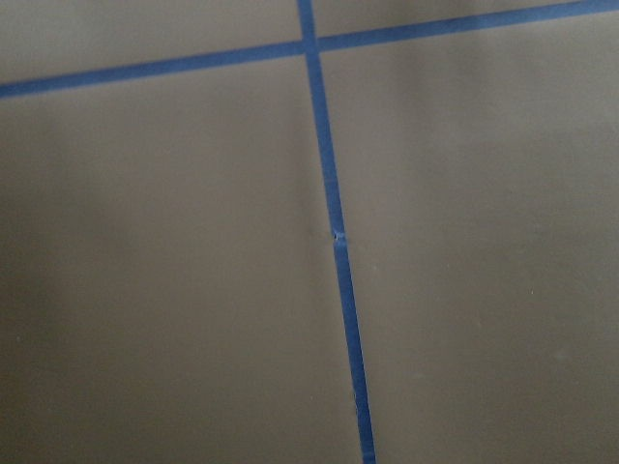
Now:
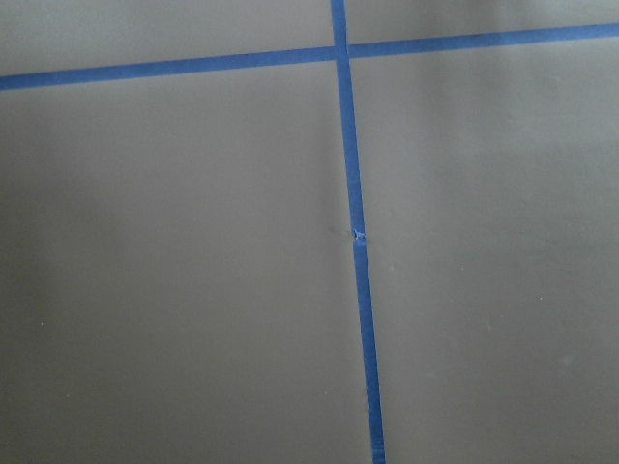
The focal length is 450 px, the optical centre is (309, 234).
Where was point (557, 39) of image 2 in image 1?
[539, 18]
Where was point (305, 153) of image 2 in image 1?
[278, 153]
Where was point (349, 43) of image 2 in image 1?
[318, 35]
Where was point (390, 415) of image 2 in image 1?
[379, 417]
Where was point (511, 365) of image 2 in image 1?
[502, 362]
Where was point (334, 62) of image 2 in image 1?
[303, 56]
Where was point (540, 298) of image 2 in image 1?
[530, 292]
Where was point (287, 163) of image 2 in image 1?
[260, 165]
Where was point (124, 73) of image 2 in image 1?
[87, 81]
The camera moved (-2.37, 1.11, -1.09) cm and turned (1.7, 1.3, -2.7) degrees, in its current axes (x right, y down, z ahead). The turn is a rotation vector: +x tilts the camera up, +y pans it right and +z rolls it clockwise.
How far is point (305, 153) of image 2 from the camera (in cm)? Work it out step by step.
In image 1: (278, 153)
Lens distortion: small
With the camera's turn undone = (278, 153) rotated by (-1.7, -1.3, 2.7) degrees = (271, 165)
Disparity in x = 271 - 305 = -34 px
Pixels from centre = 271 - 309 = -38 px
Depth = (focal length · move right - pixels from centre · move ahead) / disparity = (450 · (-2.37) - (-38) · (-1.09)) / (-34) = (-1066.5 - 41.42) / (-34) = -1107.92 / (-34) = 32.6 cm
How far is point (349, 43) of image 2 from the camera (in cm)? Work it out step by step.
In image 1: (318, 35)
Lens distortion: small
With the camera's turn undone = (318, 35) rotated by (-1.7, -1.3, 2.7) degrees = (317, 51)
Disparity in x = 317 - 349 = -32 px
Pixels from centre = 317 - 309 = 8 px
Depth = (focal length · move right - pixels from centre · move ahead) / disparity = (450 · (-2.37) - 8 · (-1.09)) / (-32) = (-1066.5 - (-8.72)) / (-32) = -1057.78 / (-32) = 33.1 cm
